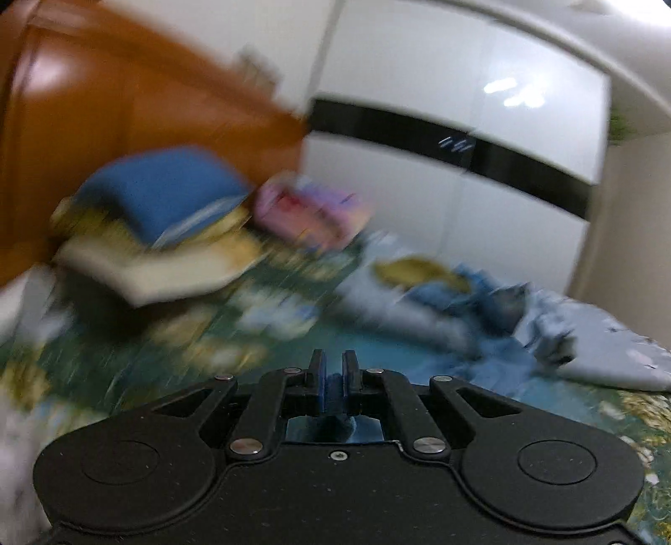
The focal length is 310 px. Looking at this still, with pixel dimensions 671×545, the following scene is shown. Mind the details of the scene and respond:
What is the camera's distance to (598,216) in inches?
111.17

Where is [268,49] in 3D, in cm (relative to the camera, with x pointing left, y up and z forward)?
(35.5, 113.4, 121.5)

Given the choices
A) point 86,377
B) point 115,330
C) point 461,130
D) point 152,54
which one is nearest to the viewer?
point 86,377

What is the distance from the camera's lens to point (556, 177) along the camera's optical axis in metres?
1.686

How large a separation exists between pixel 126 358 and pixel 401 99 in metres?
2.032

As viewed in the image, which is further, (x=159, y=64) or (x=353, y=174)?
(x=353, y=174)

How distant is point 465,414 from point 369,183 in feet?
6.524

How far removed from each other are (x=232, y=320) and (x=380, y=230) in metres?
1.454

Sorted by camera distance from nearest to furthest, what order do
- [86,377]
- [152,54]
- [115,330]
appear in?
[86,377], [115,330], [152,54]

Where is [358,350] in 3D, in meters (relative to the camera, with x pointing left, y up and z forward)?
(-0.036, -0.145, 0.628)

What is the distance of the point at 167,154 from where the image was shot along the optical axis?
53.8 cm

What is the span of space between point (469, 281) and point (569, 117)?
1893 millimetres

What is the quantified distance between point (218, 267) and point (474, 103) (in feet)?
6.324

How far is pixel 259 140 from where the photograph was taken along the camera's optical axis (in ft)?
3.760

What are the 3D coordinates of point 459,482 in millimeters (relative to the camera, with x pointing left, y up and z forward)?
(-23, -39, 48)

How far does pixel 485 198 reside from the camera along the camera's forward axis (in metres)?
1.838

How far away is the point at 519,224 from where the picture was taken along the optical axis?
183.1 centimetres

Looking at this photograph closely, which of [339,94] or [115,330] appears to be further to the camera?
[339,94]

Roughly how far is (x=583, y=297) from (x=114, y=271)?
418.3cm

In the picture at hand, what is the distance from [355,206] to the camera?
153.0 cm

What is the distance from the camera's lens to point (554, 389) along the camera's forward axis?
602mm

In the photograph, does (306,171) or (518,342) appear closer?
(518,342)

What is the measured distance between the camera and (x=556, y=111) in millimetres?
1555
